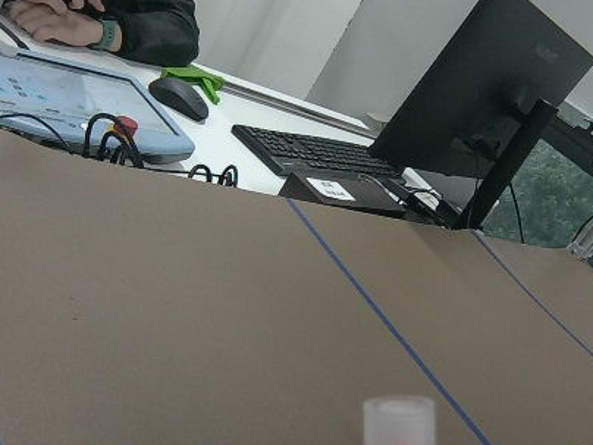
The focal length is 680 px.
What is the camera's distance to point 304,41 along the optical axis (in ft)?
8.13

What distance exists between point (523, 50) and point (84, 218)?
31.91 inches

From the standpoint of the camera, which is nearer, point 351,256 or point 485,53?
point 351,256

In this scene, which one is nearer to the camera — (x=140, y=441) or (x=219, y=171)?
(x=140, y=441)

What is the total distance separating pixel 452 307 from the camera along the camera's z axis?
0.80 meters

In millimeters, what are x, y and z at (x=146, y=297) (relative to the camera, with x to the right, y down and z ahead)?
(-111, 55, 516)

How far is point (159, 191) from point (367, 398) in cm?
27.9

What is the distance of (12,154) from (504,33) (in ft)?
2.45

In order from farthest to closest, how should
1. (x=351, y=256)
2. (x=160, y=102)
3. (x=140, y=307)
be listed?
(x=160, y=102) → (x=351, y=256) → (x=140, y=307)

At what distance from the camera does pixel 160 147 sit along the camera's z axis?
933 mm

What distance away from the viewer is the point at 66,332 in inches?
17.48

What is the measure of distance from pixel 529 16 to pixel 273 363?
2.520 ft

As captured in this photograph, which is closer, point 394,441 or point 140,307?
point 394,441

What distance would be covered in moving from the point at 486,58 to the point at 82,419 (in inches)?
33.58

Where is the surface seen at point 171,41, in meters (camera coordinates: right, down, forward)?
(-0.236, -0.342, 1.313)

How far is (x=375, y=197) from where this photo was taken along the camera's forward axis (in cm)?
111.2

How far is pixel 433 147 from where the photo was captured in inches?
44.39

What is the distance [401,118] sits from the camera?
1.02 metres

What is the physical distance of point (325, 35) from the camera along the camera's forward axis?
2414 mm

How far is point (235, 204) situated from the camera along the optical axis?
0.73 metres

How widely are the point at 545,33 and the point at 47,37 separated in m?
0.81

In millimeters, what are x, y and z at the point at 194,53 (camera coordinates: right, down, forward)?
(-202, -338, 1382)

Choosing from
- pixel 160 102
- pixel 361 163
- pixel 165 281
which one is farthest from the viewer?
pixel 361 163
